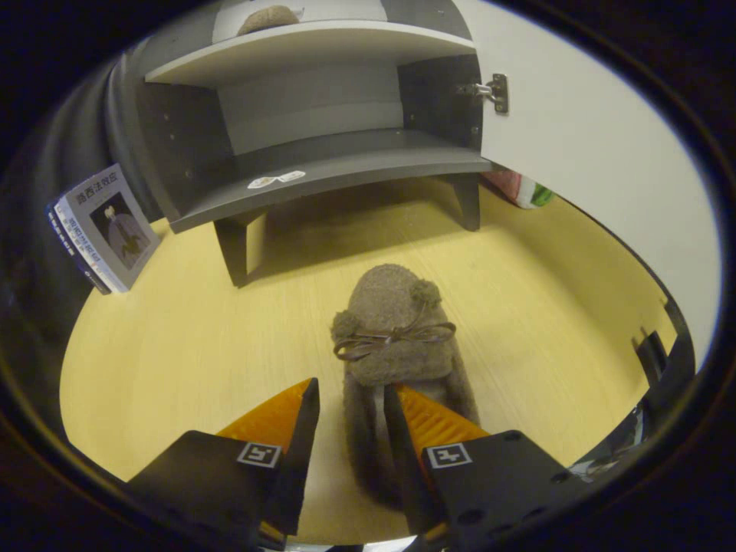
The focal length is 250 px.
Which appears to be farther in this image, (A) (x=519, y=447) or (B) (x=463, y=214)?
(B) (x=463, y=214)

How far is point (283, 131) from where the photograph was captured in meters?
0.373

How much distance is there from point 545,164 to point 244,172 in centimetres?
33.6

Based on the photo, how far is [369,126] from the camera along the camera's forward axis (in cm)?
41.3

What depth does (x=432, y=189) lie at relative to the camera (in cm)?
42.4

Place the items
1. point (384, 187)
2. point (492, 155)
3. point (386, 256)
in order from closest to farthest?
point (492, 155), point (386, 256), point (384, 187)

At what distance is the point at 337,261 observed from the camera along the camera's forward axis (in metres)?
0.303

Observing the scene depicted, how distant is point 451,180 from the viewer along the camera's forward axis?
29.7 cm

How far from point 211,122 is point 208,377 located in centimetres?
39.2

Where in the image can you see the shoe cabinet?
(323, 165)

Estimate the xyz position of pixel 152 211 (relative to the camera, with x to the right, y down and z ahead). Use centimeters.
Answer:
(-55.6, -20.3, 45.2)

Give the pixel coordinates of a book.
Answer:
(105,226)

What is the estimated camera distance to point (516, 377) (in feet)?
0.628

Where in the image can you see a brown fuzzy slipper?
(392, 322)

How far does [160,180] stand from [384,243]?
273 mm

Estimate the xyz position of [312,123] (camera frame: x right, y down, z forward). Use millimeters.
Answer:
(-100, -330, 380)

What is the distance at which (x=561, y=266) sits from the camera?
28.7 centimetres

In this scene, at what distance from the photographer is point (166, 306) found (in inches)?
10.42

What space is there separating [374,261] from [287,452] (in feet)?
0.837

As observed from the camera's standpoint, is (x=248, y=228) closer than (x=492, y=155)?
No
